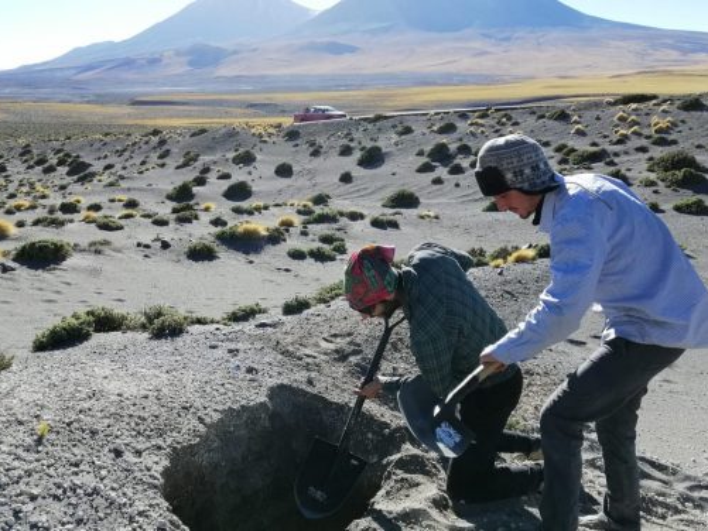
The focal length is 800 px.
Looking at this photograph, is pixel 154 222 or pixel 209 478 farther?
pixel 154 222

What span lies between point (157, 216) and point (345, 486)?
17.9 metres

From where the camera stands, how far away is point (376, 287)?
4.25 m

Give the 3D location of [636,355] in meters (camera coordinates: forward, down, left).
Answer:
(3.72, 0.42, -1.33)

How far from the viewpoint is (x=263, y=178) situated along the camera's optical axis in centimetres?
3519

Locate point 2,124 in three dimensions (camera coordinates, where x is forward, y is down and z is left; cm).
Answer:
(7875, -1379, 3449)

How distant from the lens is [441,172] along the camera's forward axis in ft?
104

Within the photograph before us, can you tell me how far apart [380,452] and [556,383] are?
286 cm

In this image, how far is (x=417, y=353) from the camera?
4.32 meters

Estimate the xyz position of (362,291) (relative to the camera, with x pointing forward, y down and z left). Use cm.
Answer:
(428, 14, -5)

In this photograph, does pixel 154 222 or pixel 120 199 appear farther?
pixel 120 199

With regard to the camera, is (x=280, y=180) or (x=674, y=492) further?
(x=280, y=180)

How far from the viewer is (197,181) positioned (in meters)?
32.8

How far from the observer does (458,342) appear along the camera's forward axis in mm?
4422

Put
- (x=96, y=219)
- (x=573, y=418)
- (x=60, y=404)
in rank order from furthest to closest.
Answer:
(x=96, y=219), (x=60, y=404), (x=573, y=418)

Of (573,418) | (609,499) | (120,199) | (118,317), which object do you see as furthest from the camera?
(120,199)

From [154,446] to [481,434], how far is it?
83.4 inches

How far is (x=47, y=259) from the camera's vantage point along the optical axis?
15861 millimetres

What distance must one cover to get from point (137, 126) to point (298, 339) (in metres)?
71.4

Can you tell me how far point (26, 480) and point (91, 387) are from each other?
4.52 feet

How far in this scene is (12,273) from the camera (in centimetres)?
1477

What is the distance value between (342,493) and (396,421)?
1.25m

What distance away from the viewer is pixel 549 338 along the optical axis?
11.3 ft
